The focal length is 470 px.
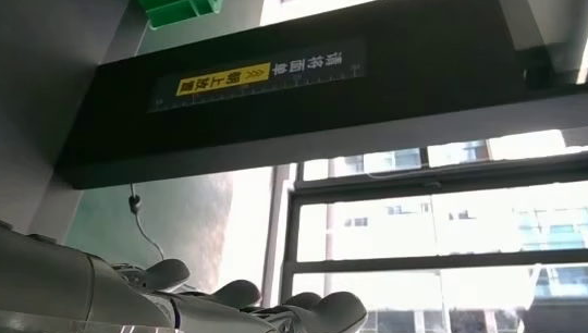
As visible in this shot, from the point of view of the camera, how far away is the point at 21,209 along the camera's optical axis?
0.39 meters

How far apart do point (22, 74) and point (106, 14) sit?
0.598 feet

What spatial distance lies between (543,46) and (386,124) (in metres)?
0.12

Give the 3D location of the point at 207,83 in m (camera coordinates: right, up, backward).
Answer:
(-0.083, 0.080, -0.444)

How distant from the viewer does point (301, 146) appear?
388 millimetres

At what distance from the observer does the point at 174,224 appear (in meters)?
0.68

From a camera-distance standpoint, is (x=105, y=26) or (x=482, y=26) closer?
(x=482, y=26)

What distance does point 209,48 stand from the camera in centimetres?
47.5

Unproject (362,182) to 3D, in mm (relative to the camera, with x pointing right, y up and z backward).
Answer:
(496, -118, -3571)

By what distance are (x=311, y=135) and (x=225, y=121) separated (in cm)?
8.1

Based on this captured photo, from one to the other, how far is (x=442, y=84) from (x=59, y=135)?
358mm

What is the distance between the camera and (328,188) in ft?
11.87

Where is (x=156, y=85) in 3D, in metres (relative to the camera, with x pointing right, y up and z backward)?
(-0.141, 0.083, -0.467)

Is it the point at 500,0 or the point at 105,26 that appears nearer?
the point at 500,0

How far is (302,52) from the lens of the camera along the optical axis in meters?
0.43

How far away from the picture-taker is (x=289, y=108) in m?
0.40

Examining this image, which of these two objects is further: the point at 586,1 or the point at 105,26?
the point at 105,26

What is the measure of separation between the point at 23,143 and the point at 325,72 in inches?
10.96

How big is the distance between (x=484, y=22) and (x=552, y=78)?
76mm

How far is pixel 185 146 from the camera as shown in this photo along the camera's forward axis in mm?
405

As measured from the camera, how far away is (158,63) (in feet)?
1.60
